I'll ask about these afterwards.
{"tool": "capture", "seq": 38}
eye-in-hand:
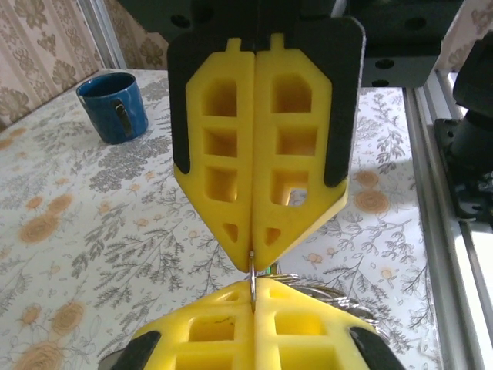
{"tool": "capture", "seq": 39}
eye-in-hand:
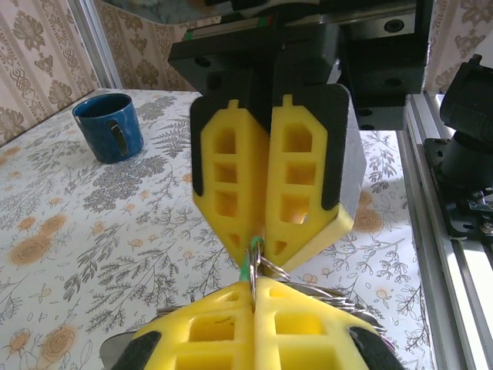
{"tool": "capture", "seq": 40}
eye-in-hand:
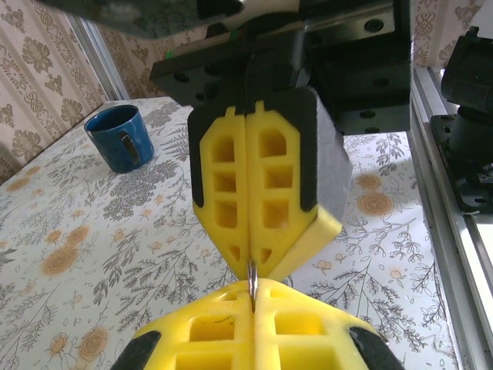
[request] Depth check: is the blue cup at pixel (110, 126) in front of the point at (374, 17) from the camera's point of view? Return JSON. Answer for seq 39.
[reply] {"result": false}
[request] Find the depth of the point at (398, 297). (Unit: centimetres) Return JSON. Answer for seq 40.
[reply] {"result_cm": 27}
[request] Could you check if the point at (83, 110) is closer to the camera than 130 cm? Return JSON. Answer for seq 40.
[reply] {"result": true}
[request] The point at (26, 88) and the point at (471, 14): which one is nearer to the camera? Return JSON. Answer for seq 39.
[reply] {"result": "point at (471, 14)"}
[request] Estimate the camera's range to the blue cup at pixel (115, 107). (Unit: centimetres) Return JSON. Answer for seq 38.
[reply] {"result_cm": 44}
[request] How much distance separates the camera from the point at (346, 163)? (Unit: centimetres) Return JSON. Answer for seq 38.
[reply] {"result_cm": 8}
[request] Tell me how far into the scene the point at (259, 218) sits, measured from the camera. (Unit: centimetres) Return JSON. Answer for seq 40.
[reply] {"result_cm": 10}
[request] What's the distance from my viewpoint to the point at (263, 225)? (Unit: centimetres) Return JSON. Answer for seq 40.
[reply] {"result_cm": 10}
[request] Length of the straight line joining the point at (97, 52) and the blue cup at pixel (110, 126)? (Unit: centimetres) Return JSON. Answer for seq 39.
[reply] {"result_cm": 43}
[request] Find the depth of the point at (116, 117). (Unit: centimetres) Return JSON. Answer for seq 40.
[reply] {"result_cm": 52}
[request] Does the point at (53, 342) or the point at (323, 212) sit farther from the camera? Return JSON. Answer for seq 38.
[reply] {"result": "point at (53, 342)"}
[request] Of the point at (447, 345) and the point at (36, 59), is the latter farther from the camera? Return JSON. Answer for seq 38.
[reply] {"result": true}
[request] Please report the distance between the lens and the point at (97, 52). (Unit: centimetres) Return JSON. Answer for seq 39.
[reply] {"result_cm": 75}
